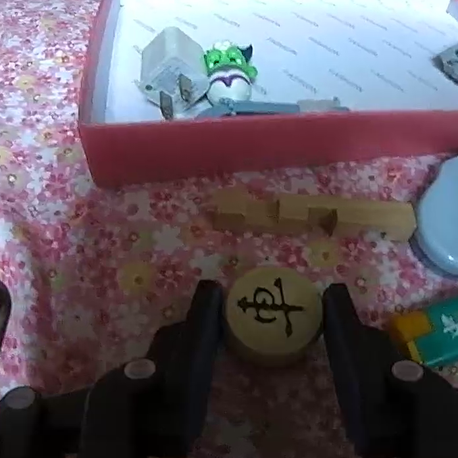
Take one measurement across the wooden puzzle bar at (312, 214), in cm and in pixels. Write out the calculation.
Physical size ≈ 8.2 cm
Edges: (214, 208), (416, 222)
Size in pixels = sqrt((416 - 214)^2 + (222 - 208)^2) = 202 px
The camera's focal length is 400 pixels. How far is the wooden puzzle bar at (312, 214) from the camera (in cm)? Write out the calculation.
Depth = focal length * physical size / size in pixels = 400 * 8.2 / 202 = 16.2 cm
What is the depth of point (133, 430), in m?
0.061
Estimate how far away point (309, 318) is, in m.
0.113
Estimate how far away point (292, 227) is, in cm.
16.1
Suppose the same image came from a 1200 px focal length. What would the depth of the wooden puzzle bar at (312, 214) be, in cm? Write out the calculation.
Depth = focal length * physical size / size in pixels = 1200 * 8.2 / 202 = 48.7 cm
